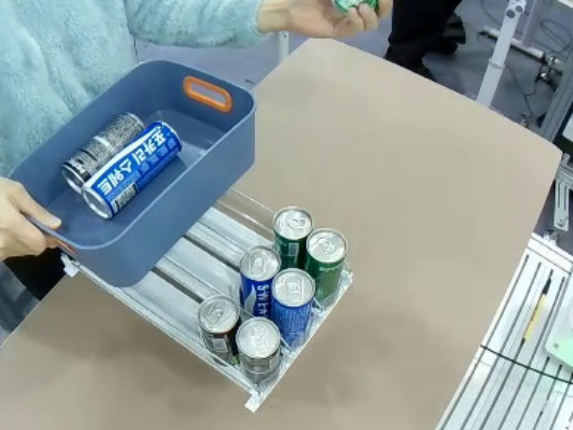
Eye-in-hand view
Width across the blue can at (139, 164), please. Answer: 5.3cm
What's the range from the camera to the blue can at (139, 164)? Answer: 61.6cm
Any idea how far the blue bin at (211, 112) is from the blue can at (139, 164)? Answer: 13.5cm
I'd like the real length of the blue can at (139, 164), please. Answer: 13.8cm
